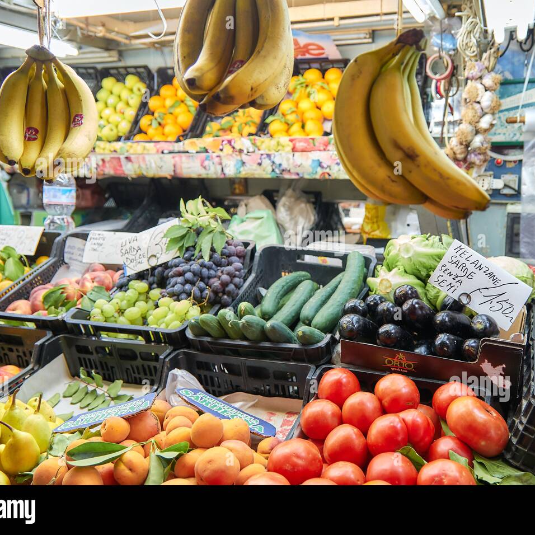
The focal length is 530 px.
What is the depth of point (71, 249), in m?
1.488
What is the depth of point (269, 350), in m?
0.972
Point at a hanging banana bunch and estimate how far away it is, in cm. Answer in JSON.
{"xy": [44, 118], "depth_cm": 84.1}
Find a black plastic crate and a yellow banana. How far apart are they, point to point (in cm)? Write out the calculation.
Black plastic crate: at (264, 278), depth ≈ 132.6 cm
Yellow banana: at (362, 132), depth ≈ 60.4 cm
Gap across the image ≈ 25.4 cm
Depth gap = 132.6 − 60.4 = 72.2 cm
Distance = √(gap across the image² + depth gap²) = √(25.4² + 72.2²) = 76.5 cm
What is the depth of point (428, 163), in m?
0.569
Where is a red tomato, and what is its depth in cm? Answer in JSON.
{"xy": [477, 425], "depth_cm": 71.5}
